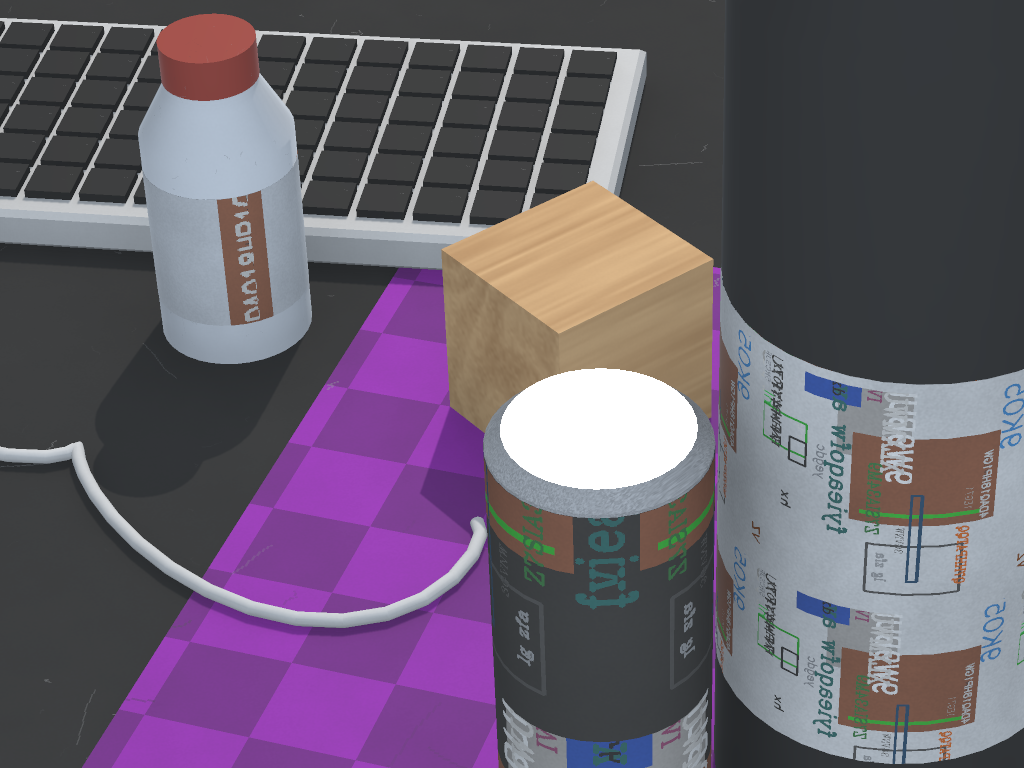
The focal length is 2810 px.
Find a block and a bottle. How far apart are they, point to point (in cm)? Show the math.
Block: pixel (574, 302), depth ≈ 81.0 cm
Bottle: pixel (223, 197), depth ≈ 85.4 cm
Offset in the image plane ≈ 11.1 cm
Depth offset = 85.4 - 81.0 = 4.4 cm
Distance = sqrt(offset in the image plane^2 + depth offset^2) = sqrt(11.1^2 + 4.4^2) = 11.9 cm
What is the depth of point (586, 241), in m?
0.835
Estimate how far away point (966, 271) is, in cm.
59.6
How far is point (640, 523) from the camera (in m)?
0.624
